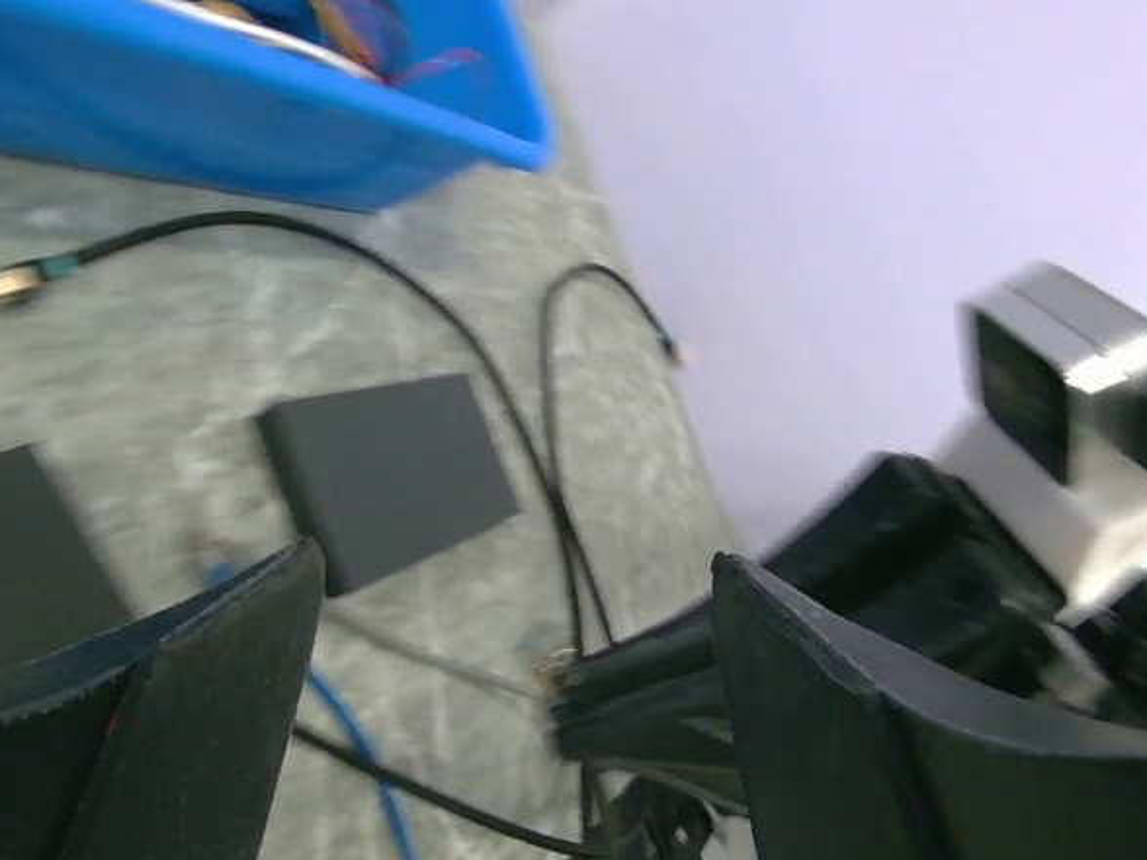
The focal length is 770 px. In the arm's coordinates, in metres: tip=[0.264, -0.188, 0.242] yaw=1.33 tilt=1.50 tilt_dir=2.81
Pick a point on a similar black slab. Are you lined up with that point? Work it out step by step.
Similar black slab: at (391, 479)
Going straight down, the gripper lands at: (38, 739)
Error right in the picture ≈ 0.116 m
Error up in the picture ≈ 0.156 m
Picture right, in the arm's axes = (cos(yaw), sin(yaw)) = (cos(1.33), sin(1.33)) = (0.238, 0.971)
Picture up, in the arm's axes = (-sin(yaw), cos(yaw)) = (-0.971, 0.238)
Move = error right × picture right + error up × picture up = 0.116 × (0.238, 0.971) + 0.156 × (-0.971, 0.238) = (-0.124, 0.150) m
Target = tip + move = (0.264, -0.188) + (-0.124, 0.150) = (0.140, -0.038) m
Length of the move = √((-0.124)² + 0.150²) = 0.195 m
Lined up (within 0.02 m)? 0.195 ≥ 0.02, so no
